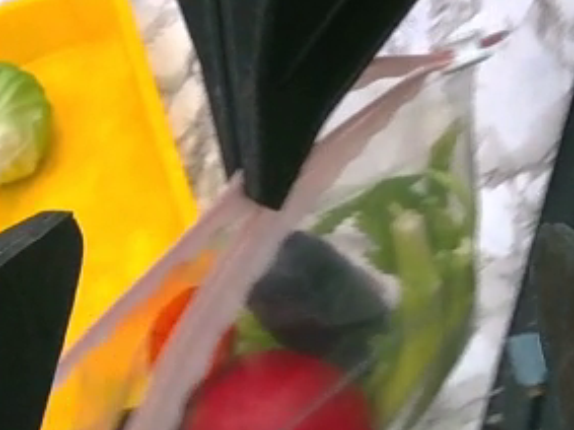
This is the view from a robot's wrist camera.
In this image, the depth of the surface at 27,232 is roughly 13.5 cm.
Between the surface at 491,163 and the surface at 406,181, the one that lies farther from the camera is the surface at 491,163.
Looking through the camera, the surface at 126,232 is about 59.6 cm away.
